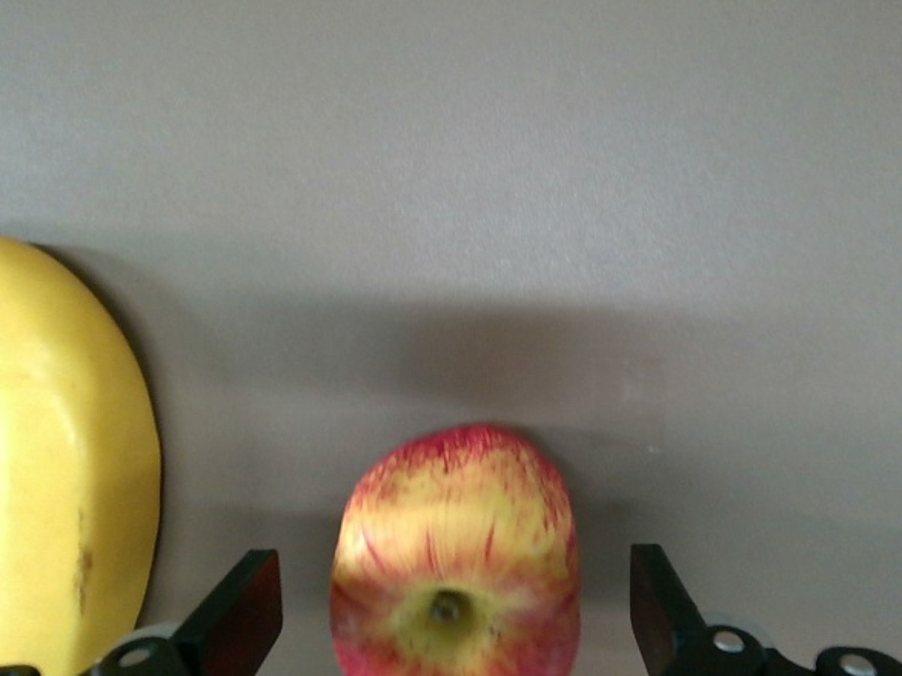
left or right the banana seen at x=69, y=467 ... left
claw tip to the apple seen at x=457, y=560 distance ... 3.0 centimeters
